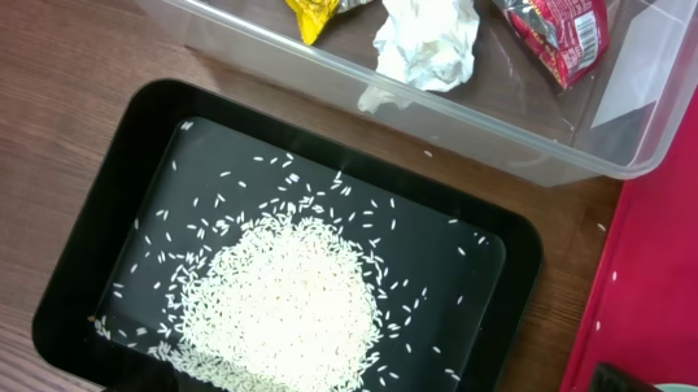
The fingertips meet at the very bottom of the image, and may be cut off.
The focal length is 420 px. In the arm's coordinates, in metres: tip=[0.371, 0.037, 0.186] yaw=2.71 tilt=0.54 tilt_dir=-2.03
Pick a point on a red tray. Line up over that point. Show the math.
Red tray: at (693, 291)
Where the gripper would land: (380, 308)
Offset right in the picture ≈ 0.221 m
Offset up in the picture ≈ 0.014 m
Picture right, in the arm's axes = (cos(yaw), sin(yaw)) = (cos(2.71), sin(2.71)) = (-0.908, 0.418)
Picture up, in the arm's axes = (-sin(yaw), cos(yaw)) = (-0.418, -0.908)
Move = offset right × picture right + offset up × picture up = 0.221 × (-0.908, 0.418) + 0.014 × (-0.418, -0.908) = (-0.207, 0.080) m
Goal = tip + move = (0.371, 0.037) + (-0.207, 0.080) = (0.164, 0.117) m
Distance to move = √((-0.207)² + 0.080²) = 0.222 m
Lined up to begin with (within 0.02 m)? 0.222 ≥ 0.02, so no
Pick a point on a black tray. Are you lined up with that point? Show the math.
Black tray: at (183, 125)
Where the gripper would land: (380, 308)
Offset right in the picture ≈ -0.136 m
Offset up in the picture ≈ 0.123 m
Picture right, in the arm's axes = (cos(yaw), sin(yaw)) = (cos(2.71), sin(2.71)) = (-0.908, 0.418)
Picture up, in the arm's axes = (-sin(yaw), cos(yaw)) = (-0.418, -0.908)
Move = offset right × picture right + offset up × picture up = -0.136 × (-0.908, 0.418) + 0.123 × (-0.418, -0.908) = (0.072, -0.169) m
Goal = tip + move = (0.371, 0.037) + (0.072, -0.169) = (0.443, -0.132) m
Distance to move = √(0.072² + (-0.169)²) = 0.184 m
Lined up (within 0.02 m)? 0.184 ≥ 0.02, so no
